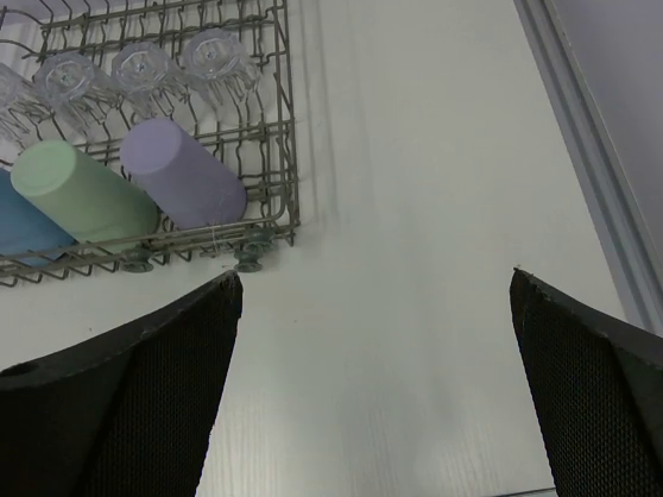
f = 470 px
Question: Which way, right or left in the image, would the green cup located at (75, 190) be shoved if the lilac-purple cup located at (199, 193) were pushed straight into it?
Answer: left

Question: If the image's left-right axis were reversed, which side of the lilac-purple cup located at (199, 193) would the green cup located at (75, 190) be on: left or right?
Answer: right

